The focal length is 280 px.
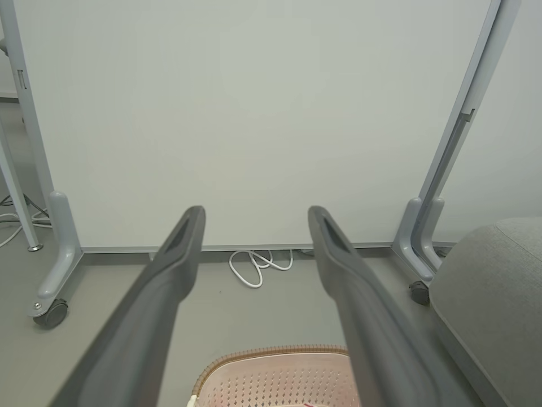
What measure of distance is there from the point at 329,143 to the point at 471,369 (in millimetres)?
547

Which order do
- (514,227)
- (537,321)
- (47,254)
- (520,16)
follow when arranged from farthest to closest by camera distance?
(47,254) → (520,16) → (514,227) → (537,321)

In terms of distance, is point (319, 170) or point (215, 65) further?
point (319, 170)

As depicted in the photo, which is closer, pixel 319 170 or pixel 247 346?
pixel 247 346

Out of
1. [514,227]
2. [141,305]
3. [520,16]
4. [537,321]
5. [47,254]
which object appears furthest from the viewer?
[47,254]

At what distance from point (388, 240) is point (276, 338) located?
0.472 meters

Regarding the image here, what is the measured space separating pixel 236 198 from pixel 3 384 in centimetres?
58.8

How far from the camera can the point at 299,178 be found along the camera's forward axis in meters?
0.717

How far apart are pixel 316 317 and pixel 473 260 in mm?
370

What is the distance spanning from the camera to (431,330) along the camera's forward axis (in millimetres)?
701

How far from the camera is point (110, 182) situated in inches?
25.15

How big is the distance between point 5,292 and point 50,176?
328 mm

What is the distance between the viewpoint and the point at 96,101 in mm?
549

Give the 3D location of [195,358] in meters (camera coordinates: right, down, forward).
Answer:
(-0.158, 0.325, 0.579)

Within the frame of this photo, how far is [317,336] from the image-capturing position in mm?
659

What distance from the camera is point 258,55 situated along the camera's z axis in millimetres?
555

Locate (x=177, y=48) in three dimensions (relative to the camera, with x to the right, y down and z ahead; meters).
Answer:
(-0.183, -0.304, 0.526)

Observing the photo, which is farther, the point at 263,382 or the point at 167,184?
the point at 167,184

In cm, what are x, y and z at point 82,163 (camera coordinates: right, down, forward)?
(-42.5, -9.0, 60.7)

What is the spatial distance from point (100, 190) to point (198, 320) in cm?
38.7

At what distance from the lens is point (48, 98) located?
0.531 metres

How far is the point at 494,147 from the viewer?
0.763 m

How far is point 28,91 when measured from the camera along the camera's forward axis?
0.517 meters
